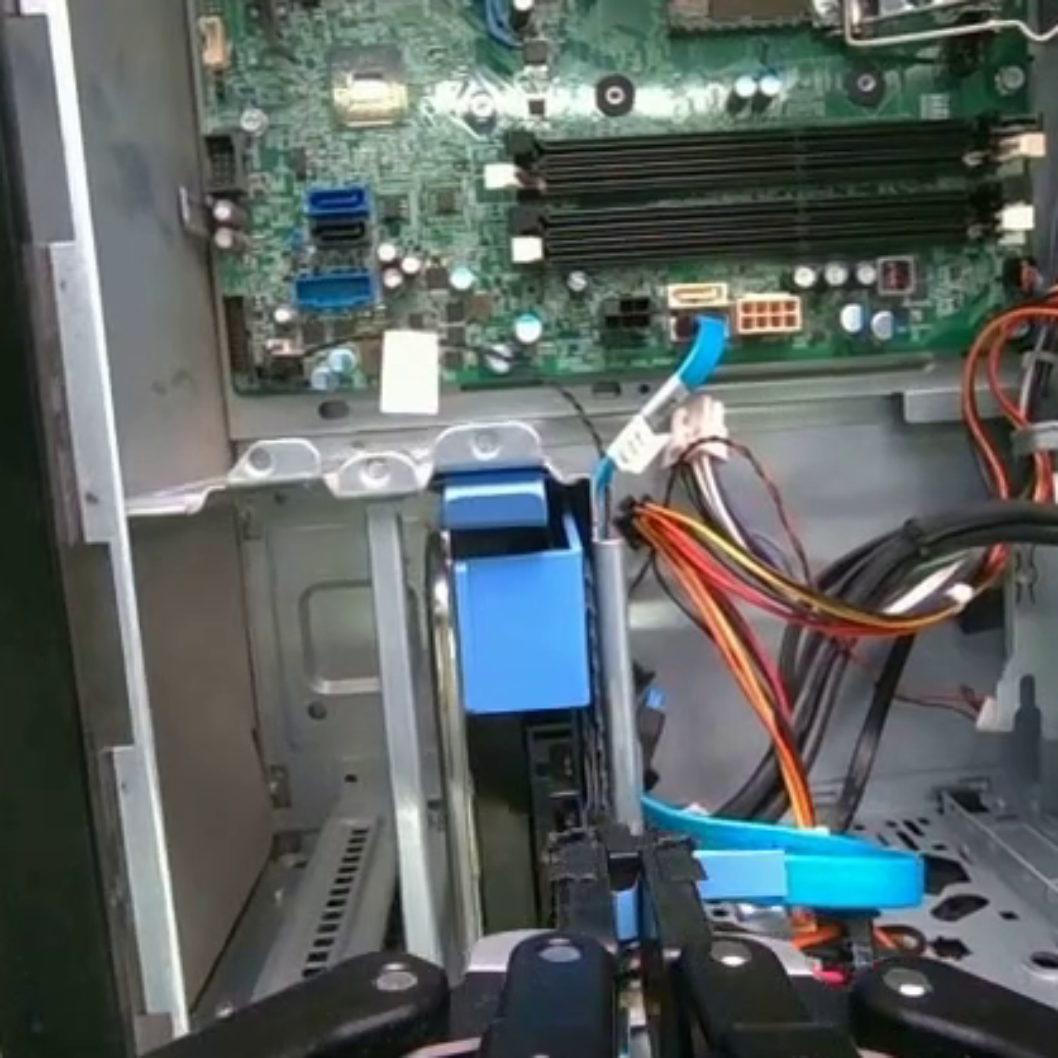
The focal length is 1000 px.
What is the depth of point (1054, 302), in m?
0.281
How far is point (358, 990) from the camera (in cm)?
10.4
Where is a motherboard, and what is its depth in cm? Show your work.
Pixel: (540, 132)
Opposite edges: (206, 145), (1036, 145)
Size in the image = 1036 - 206 = 830 px
Actual size ≈ 24.1 cm
Distance = focal length × actual size / size in the image = 1000 × 24.1 / 830 = 29.0 cm
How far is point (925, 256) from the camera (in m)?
0.307
